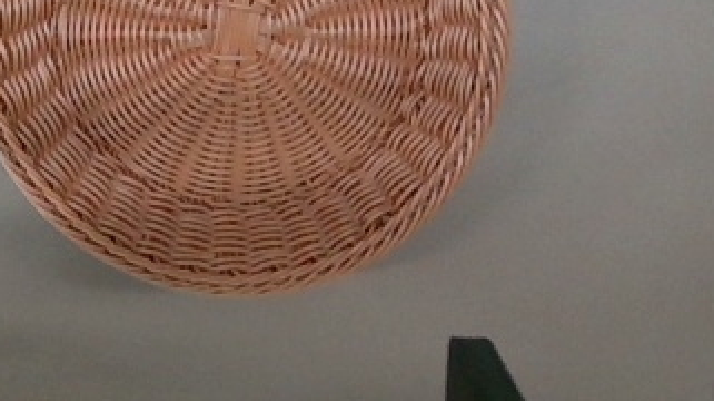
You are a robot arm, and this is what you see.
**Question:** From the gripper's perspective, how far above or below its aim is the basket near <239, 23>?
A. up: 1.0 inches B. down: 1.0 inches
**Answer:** A.

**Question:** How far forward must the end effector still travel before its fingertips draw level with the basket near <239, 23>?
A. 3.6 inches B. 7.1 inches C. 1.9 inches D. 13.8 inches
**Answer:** D.

